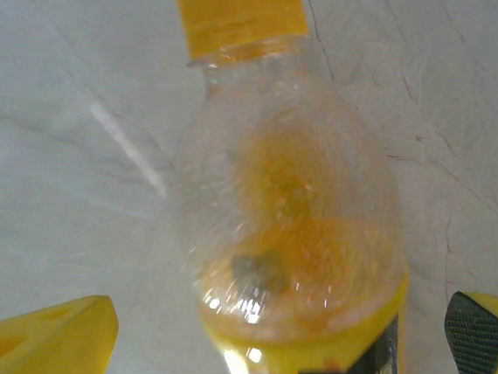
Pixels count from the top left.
- Tell me how to nudge the arm so it's aiming right at the slippery cap. A rough figure will do. Spell it out.
- left: zero inches, up: three inches
